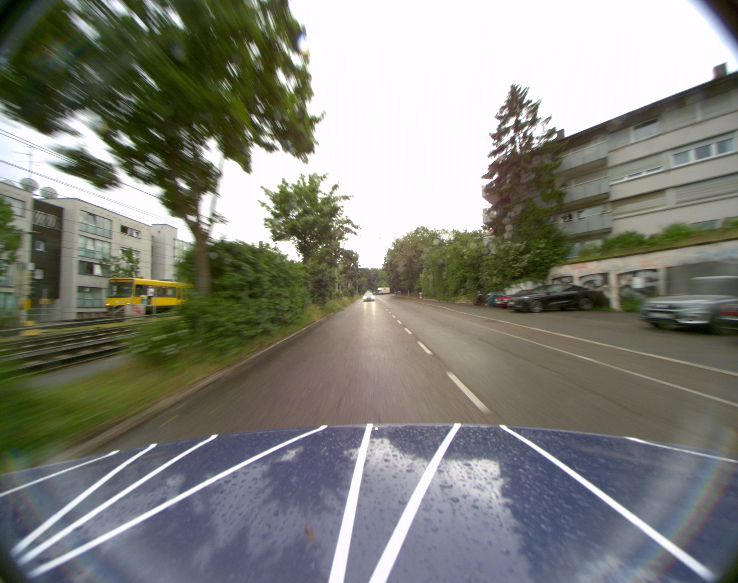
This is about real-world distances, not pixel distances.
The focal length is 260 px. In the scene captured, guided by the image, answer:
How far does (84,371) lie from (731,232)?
2663 cm

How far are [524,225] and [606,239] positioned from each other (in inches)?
211

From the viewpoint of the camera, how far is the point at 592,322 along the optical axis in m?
11.7

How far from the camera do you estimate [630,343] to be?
24.7 ft

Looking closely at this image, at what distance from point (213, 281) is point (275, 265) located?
2665 mm

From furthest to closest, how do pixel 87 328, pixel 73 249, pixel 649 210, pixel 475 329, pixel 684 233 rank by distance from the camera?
pixel 73 249 > pixel 649 210 > pixel 684 233 > pixel 475 329 > pixel 87 328

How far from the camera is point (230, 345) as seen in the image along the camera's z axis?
608 cm

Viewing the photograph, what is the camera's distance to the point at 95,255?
28.8 metres

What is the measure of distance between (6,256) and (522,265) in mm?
42159

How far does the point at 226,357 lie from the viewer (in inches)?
233

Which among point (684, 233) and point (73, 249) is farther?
point (73, 249)

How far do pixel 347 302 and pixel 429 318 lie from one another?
18422mm

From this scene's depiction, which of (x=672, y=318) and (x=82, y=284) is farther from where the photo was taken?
(x=82, y=284)

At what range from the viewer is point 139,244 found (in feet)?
112

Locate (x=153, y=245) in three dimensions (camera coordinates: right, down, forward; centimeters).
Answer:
(-3162, -717, 3781)

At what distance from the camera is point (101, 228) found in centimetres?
2951

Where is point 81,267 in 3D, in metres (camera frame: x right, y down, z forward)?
(-30.65, -2.84, 27.53)

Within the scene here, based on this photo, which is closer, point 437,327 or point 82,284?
point 437,327

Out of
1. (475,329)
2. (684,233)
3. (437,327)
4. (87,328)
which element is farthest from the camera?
(684,233)

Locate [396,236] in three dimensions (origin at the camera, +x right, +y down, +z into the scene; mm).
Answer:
(6083, -13846, 61586)

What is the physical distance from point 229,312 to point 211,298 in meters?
0.52

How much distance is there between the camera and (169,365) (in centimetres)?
497

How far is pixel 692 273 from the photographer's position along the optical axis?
433 inches
